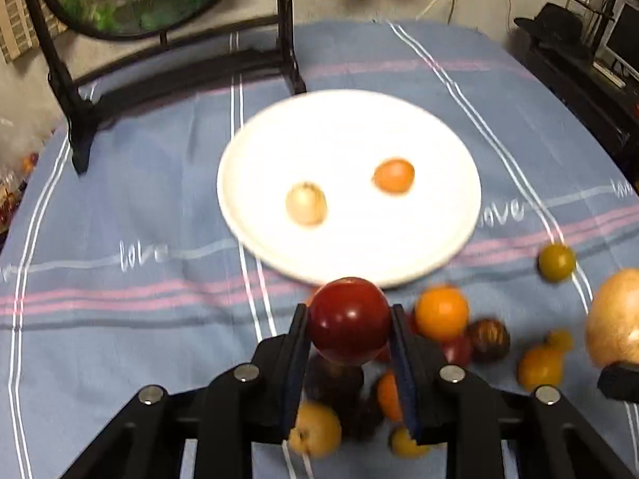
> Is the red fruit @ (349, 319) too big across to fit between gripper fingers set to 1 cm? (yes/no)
Yes.
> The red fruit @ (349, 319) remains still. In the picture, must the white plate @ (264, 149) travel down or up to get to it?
Down.
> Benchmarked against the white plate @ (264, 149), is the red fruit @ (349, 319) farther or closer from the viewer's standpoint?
Closer.
